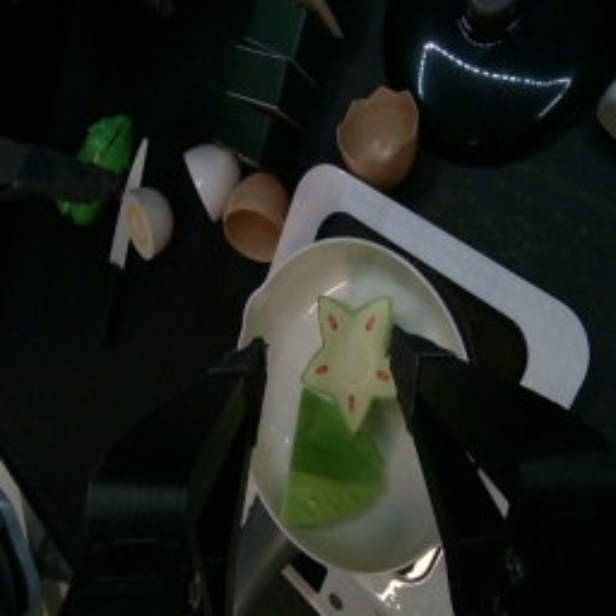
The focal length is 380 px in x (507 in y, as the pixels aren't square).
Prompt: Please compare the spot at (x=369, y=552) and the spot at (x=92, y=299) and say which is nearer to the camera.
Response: The spot at (x=369, y=552)

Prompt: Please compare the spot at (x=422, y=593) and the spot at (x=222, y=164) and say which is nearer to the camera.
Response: The spot at (x=422, y=593)

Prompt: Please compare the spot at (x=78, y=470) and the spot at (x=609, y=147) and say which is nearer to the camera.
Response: The spot at (x=609, y=147)

